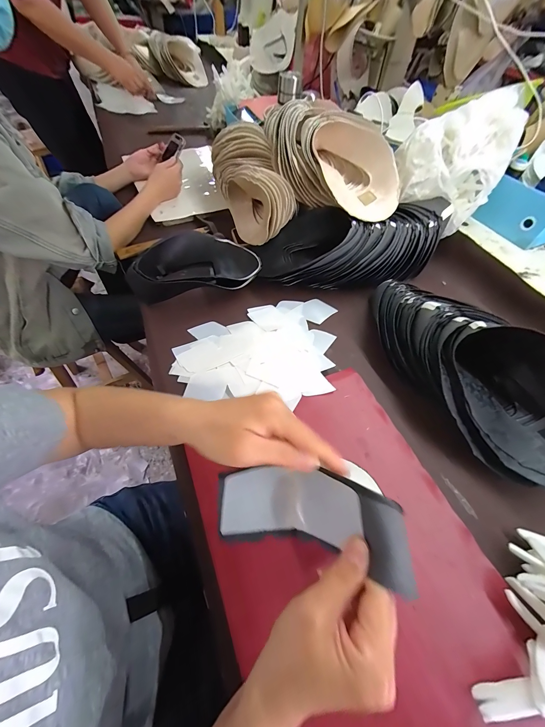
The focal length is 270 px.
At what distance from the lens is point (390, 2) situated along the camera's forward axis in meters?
0.75

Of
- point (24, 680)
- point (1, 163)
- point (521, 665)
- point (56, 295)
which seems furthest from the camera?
point (56, 295)

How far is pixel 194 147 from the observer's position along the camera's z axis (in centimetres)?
101.3

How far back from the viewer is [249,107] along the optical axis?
996 mm

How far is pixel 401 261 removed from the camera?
0.59 m

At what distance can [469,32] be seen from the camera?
67.7 cm

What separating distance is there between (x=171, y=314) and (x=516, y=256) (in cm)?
75.6

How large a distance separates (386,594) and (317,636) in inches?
2.04

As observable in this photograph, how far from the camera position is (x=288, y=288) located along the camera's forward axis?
22.73 inches

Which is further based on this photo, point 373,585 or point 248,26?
point 248,26

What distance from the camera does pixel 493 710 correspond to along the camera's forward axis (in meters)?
0.24

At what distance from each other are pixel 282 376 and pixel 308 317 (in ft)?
0.55

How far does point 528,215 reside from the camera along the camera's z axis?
578mm

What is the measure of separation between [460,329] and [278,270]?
0.35 m

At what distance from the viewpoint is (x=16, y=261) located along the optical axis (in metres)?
0.57

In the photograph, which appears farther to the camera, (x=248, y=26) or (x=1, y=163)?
(x=248, y=26)

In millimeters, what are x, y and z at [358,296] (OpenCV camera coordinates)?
(193, -150, 602)

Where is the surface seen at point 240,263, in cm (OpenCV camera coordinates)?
(-7.0, -21.5, 57.8)

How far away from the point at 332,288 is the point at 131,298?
59.5 centimetres

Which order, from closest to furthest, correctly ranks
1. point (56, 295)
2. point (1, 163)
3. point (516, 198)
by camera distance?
point (1, 163)
point (516, 198)
point (56, 295)

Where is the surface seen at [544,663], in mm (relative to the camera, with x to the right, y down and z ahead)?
(261, 288, 257)

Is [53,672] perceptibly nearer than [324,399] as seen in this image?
Yes

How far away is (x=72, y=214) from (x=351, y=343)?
0.61m
